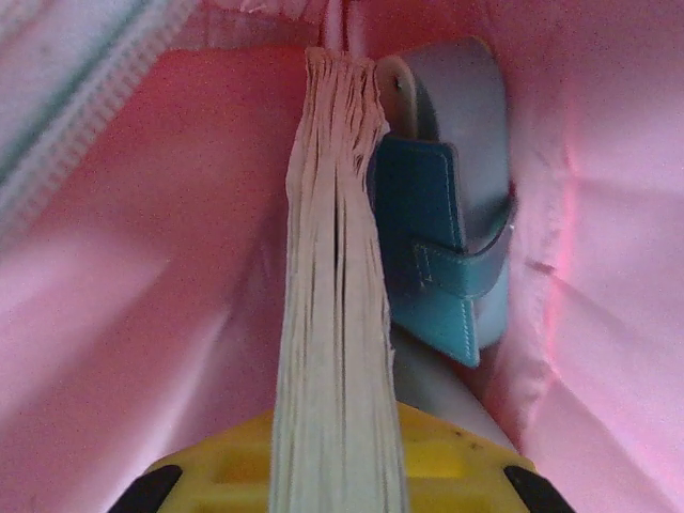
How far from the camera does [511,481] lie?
0.193ft

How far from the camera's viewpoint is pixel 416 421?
78 millimetres

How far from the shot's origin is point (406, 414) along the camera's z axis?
0.261ft

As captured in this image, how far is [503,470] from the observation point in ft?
0.202

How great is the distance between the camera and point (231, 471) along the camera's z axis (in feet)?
0.207

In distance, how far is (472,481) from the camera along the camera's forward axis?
59mm

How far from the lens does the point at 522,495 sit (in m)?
0.056

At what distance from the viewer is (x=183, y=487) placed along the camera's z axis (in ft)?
0.190

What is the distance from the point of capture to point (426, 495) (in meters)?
0.058
